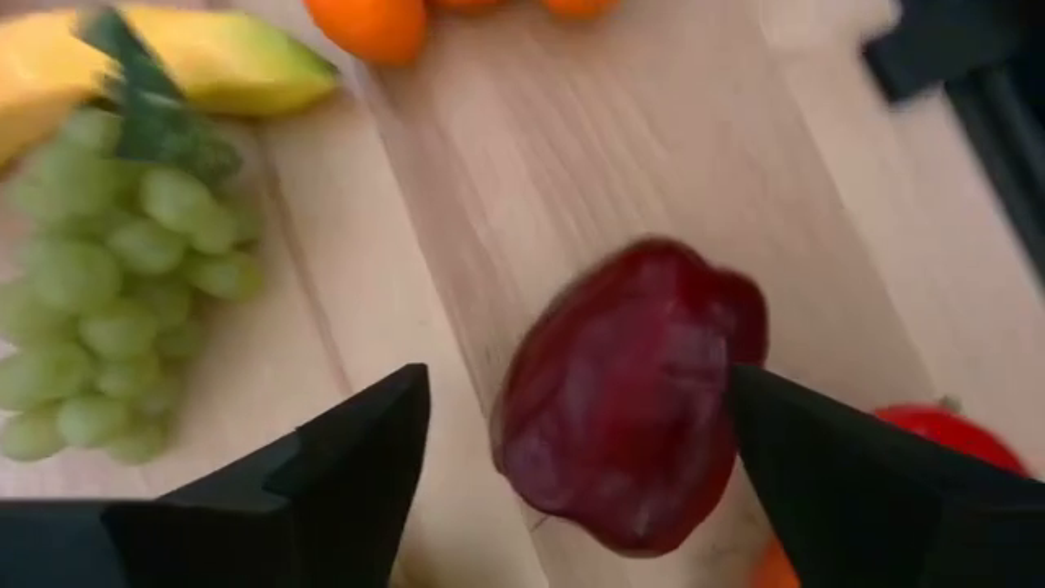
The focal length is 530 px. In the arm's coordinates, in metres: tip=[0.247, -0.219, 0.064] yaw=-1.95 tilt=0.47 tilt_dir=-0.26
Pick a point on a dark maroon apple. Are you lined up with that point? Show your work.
Dark maroon apple: at (629, 392)
Where the gripper would land: (572, 384)
Offset right in the picture ≈ 0.015 m
Offset up in the picture ≈ -0.002 m
Picture right, in the arm's axes = (cos(yaw), sin(yaw)) = (cos(-1.95), sin(-1.95)) = (-0.370, -0.929)
Picture up, in the arm's axes = (-sin(yaw), cos(yaw)) = (0.929, -0.370)
Move = offset right × picture right + offset up × picture up = 0.015 × (-0.370, -0.929) + (-0.002) × (0.929, -0.370) = (-0.007, -0.013) m
Goal = tip + move = (0.247, -0.219) + (-0.007, -0.013) = (0.240, -0.232) m
Length of the move = √((-0.007)² + (-0.013)²) = 0.015 m
Lined up (within 0.02 m)? 0.015 < 0.02, so yes
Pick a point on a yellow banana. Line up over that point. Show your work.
Yellow banana: at (180, 59)
Where the gripper would land: (572, 384)
Offset right in the picture ≈ -0.128 m
Offset up in the picture ≈ 0.107 m
Picture right, in the arm's axes = (cos(yaw), sin(yaw)) = (cos(-1.95), sin(-1.95)) = (-0.370, -0.929)
Picture up, in the arm's axes = (-sin(yaw), cos(yaw)) = (0.929, -0.370)
Move = offset right × picture right + offset up × picture up = -0.128 × (-0.370, -0.929) + 0.107 × (0.929, -0.370) = (0.147, 0.079) m
Goal = tip + move = (0.247, -0.219) + (0.147, 0.079) = (0.394, -0.140) m
Length of the move = √(0.147² + 0.079²) = 0.167 m
Lined up before moving (within 0.02 m)? 0.167 ≥ 0.02, so no
